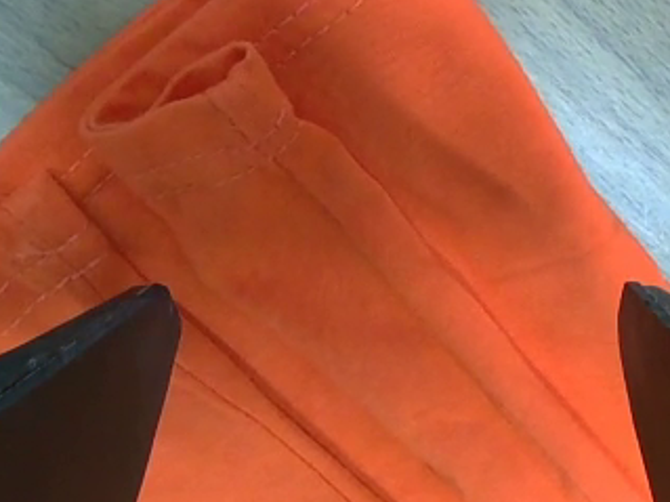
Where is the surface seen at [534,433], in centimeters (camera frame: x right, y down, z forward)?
(4.8, 4.4, 19.5)

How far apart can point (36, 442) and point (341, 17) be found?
0.299ft

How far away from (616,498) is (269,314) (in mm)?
103

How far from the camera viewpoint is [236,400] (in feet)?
0.606

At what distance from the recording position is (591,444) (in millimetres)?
199

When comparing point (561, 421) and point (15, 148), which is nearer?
point (15, 148)

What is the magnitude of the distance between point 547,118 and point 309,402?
0.266 ft

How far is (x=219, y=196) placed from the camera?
16.3 cm

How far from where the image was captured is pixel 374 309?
178mm

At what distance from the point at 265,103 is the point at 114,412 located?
6.0cm

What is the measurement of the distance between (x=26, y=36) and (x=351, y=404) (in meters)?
0.100

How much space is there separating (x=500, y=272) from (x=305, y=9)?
0.071 m

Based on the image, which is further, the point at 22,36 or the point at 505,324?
the point at 505,324

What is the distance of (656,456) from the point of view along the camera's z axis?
0.129 m

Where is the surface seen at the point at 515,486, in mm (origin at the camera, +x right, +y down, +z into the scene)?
(44, 58, 200)

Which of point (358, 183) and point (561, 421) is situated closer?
point (358, 183)

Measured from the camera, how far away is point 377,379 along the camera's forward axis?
0.185 metres

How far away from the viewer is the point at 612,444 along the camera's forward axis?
0.659ft

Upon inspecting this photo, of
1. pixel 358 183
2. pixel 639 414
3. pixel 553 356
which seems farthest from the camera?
pixel 553 356

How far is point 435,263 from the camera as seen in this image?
0.579 feet

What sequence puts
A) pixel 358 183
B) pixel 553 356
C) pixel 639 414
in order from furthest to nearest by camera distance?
1. pixel 553 356
2. pixel 358 183
3. pixel 639 414

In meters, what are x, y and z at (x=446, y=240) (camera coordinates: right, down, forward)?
(0.024, -0.002, 0.177)

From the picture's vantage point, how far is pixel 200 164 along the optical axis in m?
0.157
